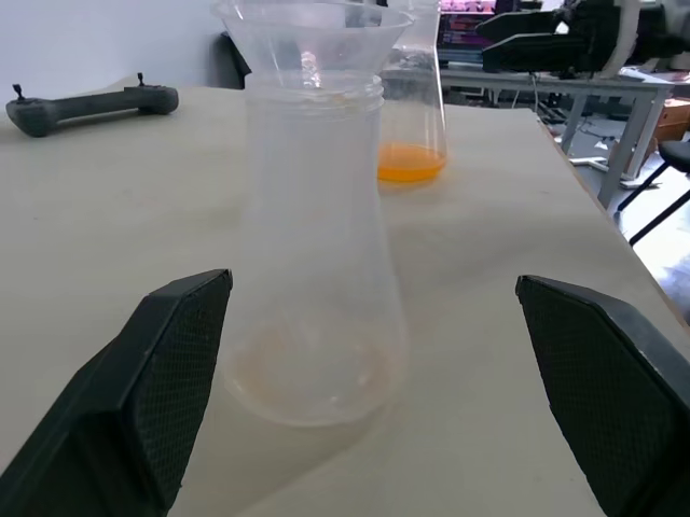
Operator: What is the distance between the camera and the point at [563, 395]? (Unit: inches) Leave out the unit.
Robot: 3.2
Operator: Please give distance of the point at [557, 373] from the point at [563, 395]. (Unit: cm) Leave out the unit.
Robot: 0.4
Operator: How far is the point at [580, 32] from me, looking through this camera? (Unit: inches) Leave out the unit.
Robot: 12.4
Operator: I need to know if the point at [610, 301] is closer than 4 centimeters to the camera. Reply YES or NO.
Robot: NO.
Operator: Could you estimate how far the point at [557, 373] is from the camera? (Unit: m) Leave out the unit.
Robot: 0.084
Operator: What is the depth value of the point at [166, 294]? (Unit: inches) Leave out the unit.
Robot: 3.0
